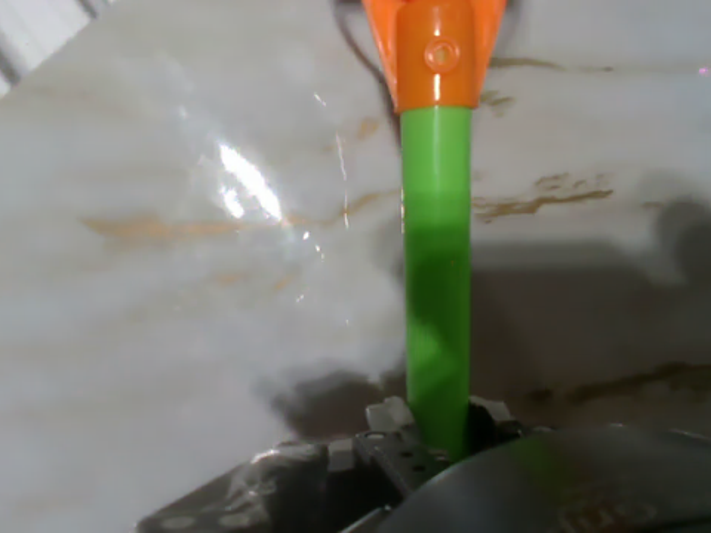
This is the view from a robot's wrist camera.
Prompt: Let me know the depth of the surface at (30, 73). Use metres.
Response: Maybe 0.285 metres.

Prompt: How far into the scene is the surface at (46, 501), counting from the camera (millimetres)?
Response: I'd estimate 295 millimetres.

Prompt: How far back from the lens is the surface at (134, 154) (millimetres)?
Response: I'd say 289 millimetres.

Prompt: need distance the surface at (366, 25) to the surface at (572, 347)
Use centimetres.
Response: ~16.8 centimetres

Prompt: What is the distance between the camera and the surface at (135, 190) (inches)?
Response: Roughly 11.4 inches.

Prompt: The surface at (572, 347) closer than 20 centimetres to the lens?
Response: no

